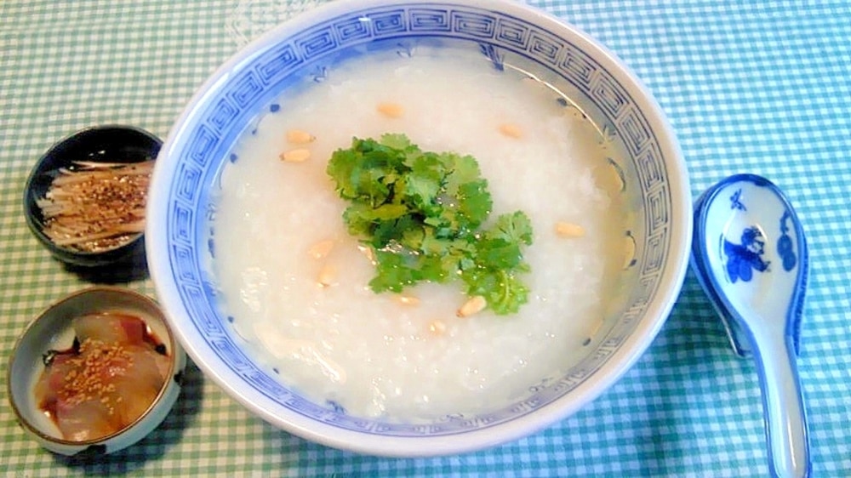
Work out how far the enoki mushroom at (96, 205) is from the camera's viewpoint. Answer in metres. 0.523
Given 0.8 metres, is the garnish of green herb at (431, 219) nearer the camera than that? yes
